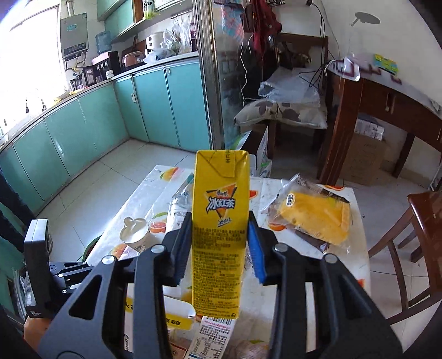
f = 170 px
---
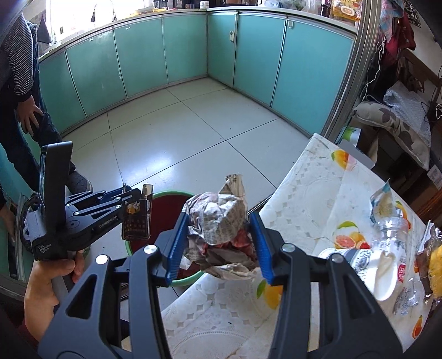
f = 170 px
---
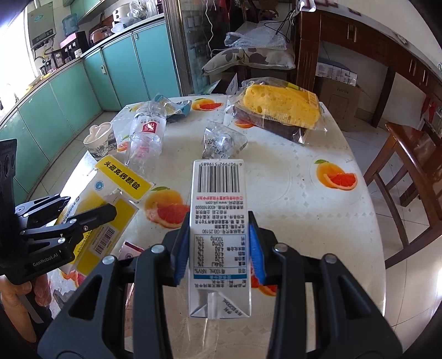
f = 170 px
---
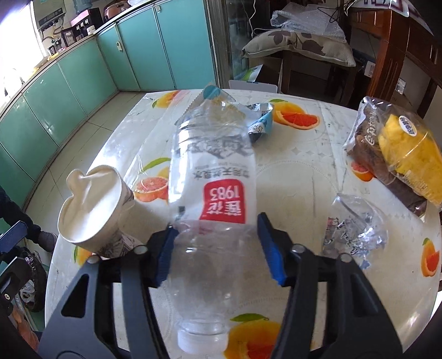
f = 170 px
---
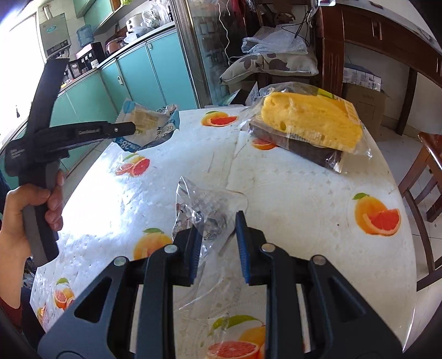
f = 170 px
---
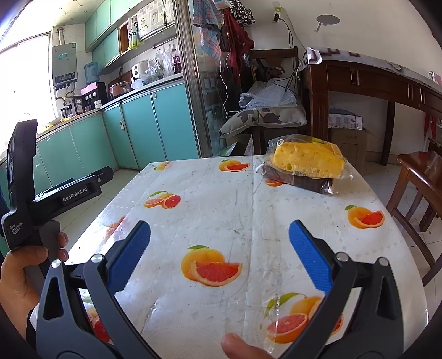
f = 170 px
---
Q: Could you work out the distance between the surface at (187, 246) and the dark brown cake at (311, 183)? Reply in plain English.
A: Estimated: 21.3 cm.
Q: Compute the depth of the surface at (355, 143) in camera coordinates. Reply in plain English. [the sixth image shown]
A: Roughly 85.4 cm from the viewpoint.
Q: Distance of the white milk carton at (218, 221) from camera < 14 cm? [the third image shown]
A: yes
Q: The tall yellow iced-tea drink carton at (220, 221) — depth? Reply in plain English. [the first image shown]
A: Roughly 10.6 cm.
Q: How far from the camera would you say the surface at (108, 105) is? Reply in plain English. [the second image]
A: It's about 116.0 cm away.
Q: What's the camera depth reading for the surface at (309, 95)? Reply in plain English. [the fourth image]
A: Looks like 93.3 cm.
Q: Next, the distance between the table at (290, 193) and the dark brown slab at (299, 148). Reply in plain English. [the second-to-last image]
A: Somewhere around 6.1 cm.
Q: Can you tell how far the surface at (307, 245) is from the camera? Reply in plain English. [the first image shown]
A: It's 24.8 cm away.
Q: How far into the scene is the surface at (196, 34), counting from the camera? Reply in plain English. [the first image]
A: I'd say 52.1 cm.
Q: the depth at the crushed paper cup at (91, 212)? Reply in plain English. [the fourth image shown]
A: Roughly 7.0 cm from the viewpoint.
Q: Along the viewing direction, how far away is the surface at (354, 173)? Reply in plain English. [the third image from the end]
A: Roughly 13.8 cm from the viewpoint.
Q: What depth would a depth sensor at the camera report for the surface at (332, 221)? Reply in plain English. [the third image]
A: The camera is 16.2 cm from the surface at (332, 221).
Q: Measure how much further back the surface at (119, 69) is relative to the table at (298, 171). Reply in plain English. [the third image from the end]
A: Looks like 94.4 cm.
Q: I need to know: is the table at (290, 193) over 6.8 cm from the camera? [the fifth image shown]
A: yes
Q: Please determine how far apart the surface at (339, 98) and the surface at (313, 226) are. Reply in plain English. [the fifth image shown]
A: That's roughly 14.6 cm.
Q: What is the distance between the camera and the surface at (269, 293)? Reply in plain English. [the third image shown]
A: 12.6 cm or so.
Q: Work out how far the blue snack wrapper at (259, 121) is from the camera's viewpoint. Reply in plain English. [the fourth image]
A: About 16.7 cm.
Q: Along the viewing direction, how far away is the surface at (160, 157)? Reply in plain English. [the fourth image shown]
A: Close to 18.0 cm.
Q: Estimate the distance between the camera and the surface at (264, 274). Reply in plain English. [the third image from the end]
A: It's 10.6 cm away.
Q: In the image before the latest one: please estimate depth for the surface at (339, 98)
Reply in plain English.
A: Approximately 14.7 cm.
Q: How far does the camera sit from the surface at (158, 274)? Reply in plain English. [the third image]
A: Roughly 6.1 cm.
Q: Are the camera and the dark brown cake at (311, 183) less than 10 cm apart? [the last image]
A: no
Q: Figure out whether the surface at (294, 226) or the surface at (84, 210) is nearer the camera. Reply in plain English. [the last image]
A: That would be the surface at (294, 226).
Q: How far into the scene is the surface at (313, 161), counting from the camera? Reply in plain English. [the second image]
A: It's roughly 24.5 cm from the lens.
